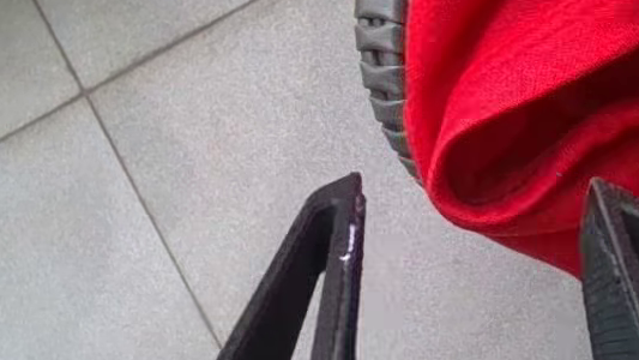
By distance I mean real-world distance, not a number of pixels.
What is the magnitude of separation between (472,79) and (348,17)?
19.18 inches

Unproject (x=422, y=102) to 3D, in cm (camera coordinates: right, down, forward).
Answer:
(1.8, -1.4, 13.9)

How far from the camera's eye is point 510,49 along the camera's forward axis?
125 millimetres

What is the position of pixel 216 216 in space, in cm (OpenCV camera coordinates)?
(-9.3, 3.4, 72.2)

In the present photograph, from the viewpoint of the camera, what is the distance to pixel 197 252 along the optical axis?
74.5cm

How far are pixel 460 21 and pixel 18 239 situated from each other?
0.790m

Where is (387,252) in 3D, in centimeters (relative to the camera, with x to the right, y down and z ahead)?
(5.7, 6.1, 65.4)

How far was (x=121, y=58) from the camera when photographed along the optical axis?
27.83 inches

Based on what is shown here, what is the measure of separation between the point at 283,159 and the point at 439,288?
171 mm

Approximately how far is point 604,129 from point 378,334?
57.5 cm

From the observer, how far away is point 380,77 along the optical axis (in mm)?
177

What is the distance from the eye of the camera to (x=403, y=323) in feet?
2.202

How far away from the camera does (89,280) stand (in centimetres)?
81.9

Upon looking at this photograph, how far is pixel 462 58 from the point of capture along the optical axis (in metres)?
0.134

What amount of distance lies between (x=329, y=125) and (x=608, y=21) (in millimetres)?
530

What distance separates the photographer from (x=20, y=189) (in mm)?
814

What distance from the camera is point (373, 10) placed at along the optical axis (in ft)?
0.578

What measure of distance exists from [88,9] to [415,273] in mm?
360
